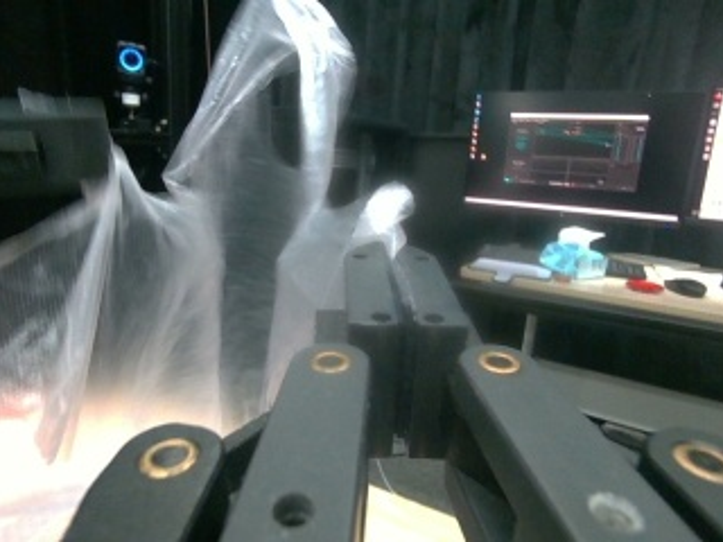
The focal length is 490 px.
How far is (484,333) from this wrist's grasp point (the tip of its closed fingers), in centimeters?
178.9

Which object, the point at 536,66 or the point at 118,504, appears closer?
the point at 118,504

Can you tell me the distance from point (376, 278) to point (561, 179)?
5.054ft

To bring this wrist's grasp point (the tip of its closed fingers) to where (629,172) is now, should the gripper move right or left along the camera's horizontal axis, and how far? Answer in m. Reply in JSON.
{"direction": "right", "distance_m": 0.753}

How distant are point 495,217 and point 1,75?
1.542 m

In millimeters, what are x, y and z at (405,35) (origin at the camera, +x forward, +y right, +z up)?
(1966, 176, 946)

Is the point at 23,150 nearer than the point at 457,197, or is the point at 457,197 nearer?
the point at 23,150

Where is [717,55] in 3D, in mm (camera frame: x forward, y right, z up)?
(1564, 1117, 678)

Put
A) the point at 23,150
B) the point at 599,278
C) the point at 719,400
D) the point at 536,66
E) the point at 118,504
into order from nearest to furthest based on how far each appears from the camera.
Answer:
the point at 118,504 < the point at 23,150 < the point at 599,278 < the point at 719,400 < the point at 536,66

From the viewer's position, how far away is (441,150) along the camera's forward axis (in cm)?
193.7

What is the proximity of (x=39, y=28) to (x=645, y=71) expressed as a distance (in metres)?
1.793

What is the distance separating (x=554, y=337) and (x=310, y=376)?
1729 mm

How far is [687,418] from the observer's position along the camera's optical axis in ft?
4.871

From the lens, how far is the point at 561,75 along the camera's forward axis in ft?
5.825

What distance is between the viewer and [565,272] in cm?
122.7

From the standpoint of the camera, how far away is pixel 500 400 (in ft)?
0.211

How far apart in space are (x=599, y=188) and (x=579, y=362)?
58.3 cm

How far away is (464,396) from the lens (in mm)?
71

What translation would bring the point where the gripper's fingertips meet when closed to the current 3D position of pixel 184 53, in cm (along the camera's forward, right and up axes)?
(110.2, -45.0, 55.4)

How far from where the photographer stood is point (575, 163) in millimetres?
1465

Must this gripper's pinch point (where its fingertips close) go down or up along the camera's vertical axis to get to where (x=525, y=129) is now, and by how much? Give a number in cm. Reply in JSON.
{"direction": "up", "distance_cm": 43.8}

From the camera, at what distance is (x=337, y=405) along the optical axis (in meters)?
0.062

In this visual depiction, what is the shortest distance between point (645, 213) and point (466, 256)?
675mm

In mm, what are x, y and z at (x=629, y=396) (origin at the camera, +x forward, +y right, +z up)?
(1557, 839, -394)

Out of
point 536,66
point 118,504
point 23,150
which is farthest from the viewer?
point 536,66

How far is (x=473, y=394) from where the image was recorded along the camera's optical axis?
0.067 m
